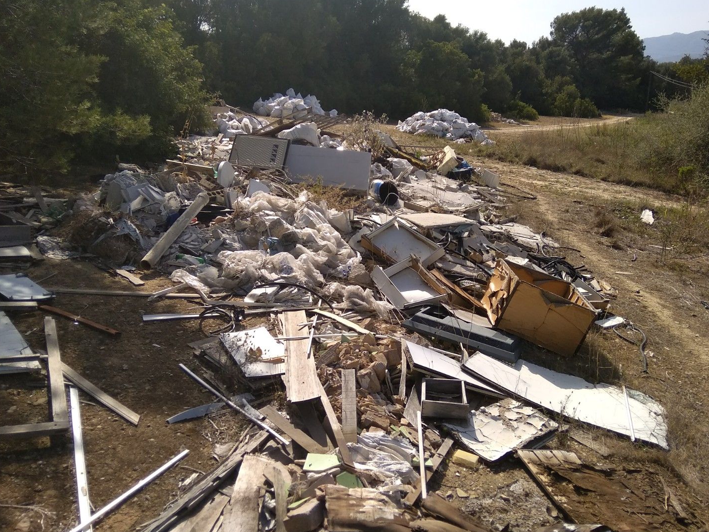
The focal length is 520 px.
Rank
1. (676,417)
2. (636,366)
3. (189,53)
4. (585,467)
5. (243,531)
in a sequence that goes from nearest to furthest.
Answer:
(243,531), (585,467), (676,417), (636,366), (189,53)

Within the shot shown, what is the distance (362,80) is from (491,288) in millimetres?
24016

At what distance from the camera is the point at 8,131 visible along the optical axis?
228 inches

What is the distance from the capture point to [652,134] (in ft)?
47.6

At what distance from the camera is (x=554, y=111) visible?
3474 cm

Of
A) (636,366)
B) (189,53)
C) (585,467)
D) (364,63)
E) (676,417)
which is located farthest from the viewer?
(364,63)

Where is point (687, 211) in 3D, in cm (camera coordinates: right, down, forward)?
(629, -102, 956)

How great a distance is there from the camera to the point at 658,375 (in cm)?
505

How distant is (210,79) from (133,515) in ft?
65.0

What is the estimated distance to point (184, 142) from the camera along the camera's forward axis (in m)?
11.0

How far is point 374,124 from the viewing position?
12280mm

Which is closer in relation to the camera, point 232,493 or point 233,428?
point 232,493

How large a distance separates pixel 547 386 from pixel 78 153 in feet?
27.1

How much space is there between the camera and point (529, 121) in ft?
98.7

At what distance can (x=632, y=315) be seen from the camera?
246 inches

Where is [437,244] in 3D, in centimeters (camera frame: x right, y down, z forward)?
(106, -27, 652)

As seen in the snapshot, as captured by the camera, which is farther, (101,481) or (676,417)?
(676,417)

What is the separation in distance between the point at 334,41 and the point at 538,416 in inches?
1023

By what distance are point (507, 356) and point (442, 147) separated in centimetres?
1206

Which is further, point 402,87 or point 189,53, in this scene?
point 402,87

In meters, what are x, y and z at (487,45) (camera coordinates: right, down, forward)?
(8.53, -14.13, 32.53)

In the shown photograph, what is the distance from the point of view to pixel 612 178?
545 inches

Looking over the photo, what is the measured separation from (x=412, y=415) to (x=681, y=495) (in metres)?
1.87
